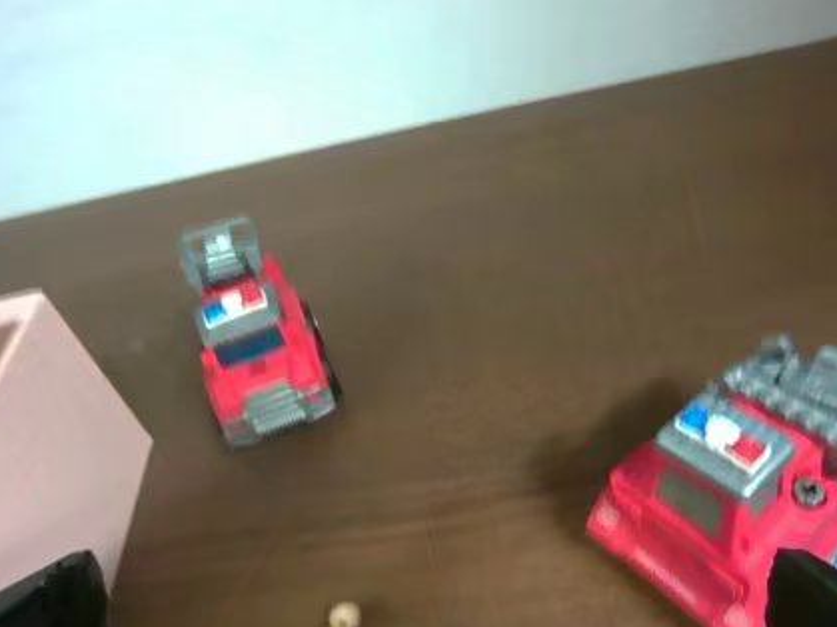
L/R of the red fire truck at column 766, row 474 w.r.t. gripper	Right
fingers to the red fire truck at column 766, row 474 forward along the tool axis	7.7 cm
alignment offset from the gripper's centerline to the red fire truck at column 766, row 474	9.5 cm right, 3.4 cm down
